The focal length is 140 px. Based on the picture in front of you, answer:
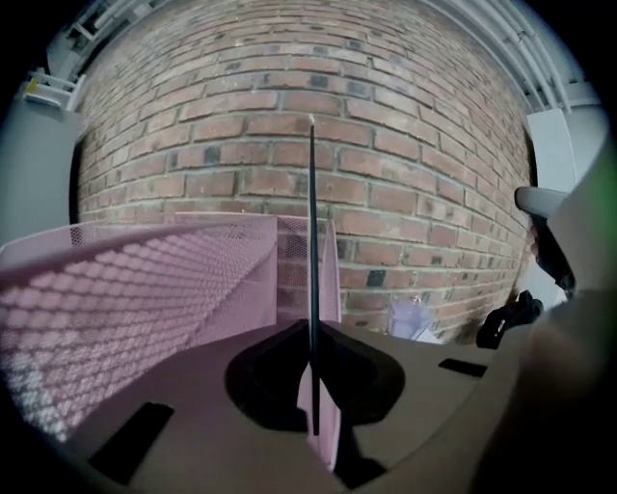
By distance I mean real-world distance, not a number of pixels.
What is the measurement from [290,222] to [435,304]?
1.546 ft

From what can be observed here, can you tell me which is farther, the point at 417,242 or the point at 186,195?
the point at 417,242

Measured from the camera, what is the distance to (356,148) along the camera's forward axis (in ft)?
0.777

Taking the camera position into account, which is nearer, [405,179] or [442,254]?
[405,179]

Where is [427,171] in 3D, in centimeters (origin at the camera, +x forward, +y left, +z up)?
(24.9, -26.9, 17.1)

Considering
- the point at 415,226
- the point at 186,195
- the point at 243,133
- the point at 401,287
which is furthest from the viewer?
the point at 401,287

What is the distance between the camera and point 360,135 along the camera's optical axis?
0.231 meters

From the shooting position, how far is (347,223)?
10.64 inches

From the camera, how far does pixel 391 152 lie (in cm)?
23.9

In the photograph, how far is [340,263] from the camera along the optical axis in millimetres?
289

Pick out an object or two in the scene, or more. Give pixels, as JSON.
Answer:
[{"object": "notebook", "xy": [311, 251]}]

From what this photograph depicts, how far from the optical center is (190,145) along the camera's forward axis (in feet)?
0.714

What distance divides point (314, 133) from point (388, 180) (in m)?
0.168

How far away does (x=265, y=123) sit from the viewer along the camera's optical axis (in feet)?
0.718

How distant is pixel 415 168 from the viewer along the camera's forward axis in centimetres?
24.7

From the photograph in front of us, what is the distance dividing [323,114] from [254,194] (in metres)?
0.203

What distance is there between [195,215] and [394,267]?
0.436 meters

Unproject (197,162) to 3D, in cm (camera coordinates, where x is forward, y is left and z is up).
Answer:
(22.9, 22.3, 17.3)
